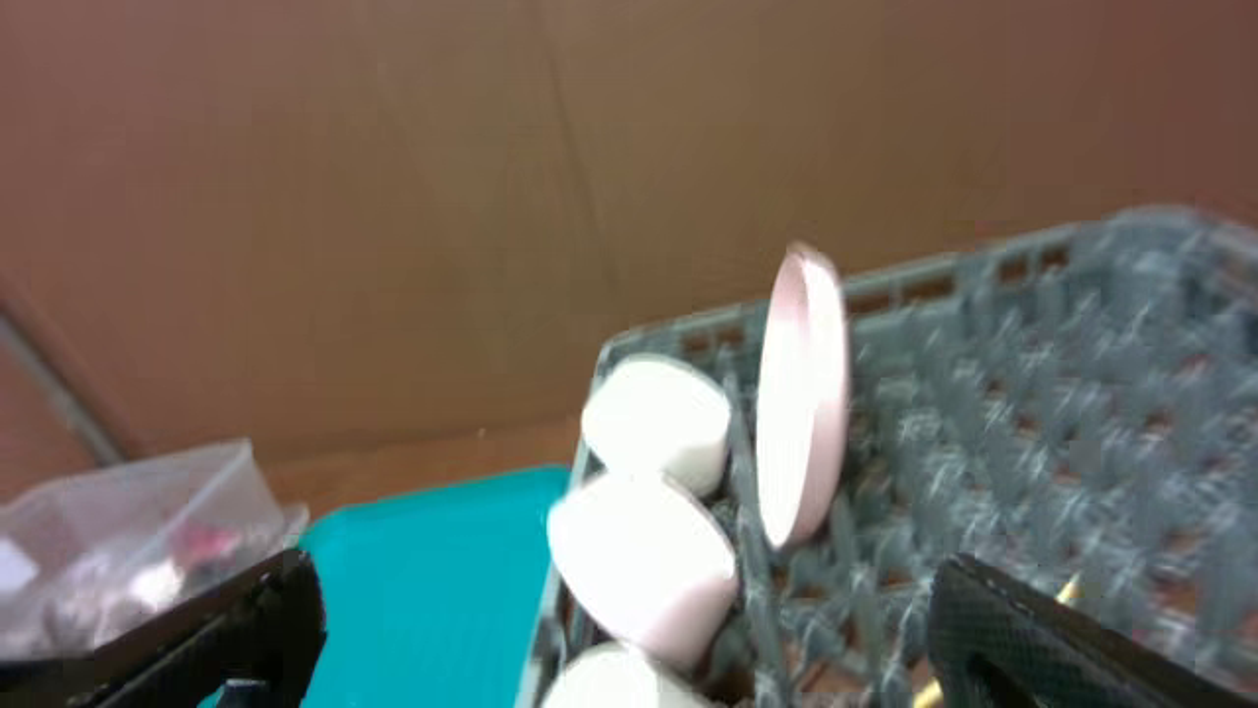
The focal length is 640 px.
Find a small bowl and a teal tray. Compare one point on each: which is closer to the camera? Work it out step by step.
Small bowl: pixel (800, 490), depth ≈ 33.4 cm
Teal tray: pixel (429, 557), depth ≈ 57.1 cm
Depths: 33.4 < 57.1
Closer: small bowl
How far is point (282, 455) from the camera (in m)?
0.86
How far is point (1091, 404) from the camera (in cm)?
44.8
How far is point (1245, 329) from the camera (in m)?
0.42
